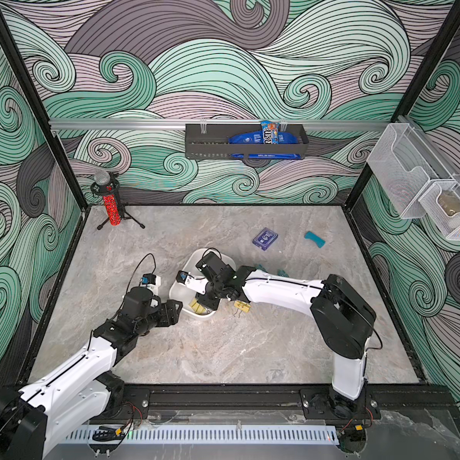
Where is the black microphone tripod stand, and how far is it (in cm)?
(111, 189), 95.5 cm
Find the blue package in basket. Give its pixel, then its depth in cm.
(270, 134), 91.8 cm
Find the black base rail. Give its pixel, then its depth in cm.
(308, 404), 74.1 cm
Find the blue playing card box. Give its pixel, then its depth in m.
(264, 239), 1.090 m
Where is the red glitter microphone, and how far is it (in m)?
(113, 213), 1.042 m
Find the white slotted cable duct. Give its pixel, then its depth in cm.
(311, 435), 71.1 cm
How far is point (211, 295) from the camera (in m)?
0.780
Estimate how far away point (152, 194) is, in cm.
121.8
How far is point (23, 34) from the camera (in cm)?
77.8
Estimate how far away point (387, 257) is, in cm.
102.9
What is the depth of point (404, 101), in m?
0.895
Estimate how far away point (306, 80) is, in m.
0.884
